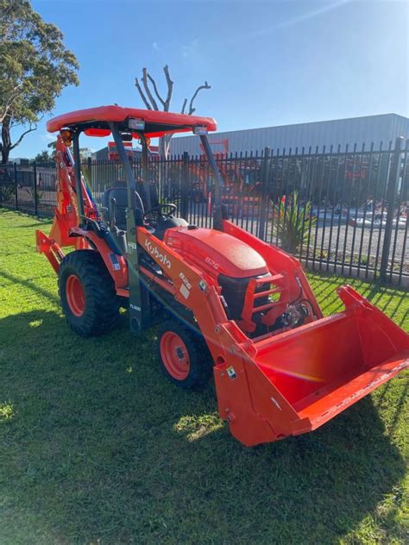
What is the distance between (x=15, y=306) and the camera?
5.34 m

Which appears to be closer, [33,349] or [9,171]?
[33,349]

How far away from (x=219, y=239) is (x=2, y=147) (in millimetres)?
33882

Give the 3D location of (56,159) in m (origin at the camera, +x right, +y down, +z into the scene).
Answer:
(-1.91, -1.45, 5.27)

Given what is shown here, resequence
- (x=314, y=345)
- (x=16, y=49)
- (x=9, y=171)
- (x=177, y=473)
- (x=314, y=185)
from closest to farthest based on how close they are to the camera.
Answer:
1. (x=177, y=473)
2. (x=314, y=345)
3. (x=314, y=185)
4. (x=9, y=171)
5. (x=16, y=49)

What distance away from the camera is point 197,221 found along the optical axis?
34.0 ft

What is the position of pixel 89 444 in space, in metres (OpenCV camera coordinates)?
(-0.79, 1.17, 2.78)

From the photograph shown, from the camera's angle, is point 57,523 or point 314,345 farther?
point 314,345

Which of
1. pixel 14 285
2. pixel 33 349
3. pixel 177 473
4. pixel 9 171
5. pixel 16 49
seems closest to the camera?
pixel 177 473

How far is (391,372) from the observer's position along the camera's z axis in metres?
2.81

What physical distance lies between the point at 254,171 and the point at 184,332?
20.1 ft

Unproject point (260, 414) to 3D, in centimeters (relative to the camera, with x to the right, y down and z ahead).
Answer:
(33, 85, 244)

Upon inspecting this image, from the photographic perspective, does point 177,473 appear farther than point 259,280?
No

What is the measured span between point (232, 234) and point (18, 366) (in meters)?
2.42

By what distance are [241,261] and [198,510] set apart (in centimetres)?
180

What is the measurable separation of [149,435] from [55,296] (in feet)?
11.5

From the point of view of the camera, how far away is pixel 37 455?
2668 mm

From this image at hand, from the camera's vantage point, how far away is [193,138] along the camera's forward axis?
2936 centimetres

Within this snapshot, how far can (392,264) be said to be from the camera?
6.77 m

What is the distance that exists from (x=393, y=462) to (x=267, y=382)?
42.2 inches

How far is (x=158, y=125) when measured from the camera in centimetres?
434

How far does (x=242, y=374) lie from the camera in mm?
2531

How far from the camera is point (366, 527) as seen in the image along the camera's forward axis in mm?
2170
